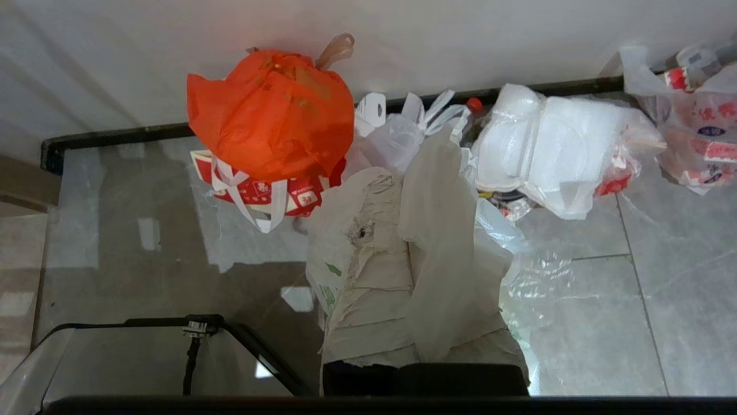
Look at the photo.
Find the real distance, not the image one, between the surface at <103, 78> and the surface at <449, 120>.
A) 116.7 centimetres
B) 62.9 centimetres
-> B
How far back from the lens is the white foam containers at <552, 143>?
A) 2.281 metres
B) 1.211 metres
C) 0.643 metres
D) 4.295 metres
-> C
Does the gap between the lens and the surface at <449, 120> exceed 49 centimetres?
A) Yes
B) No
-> A
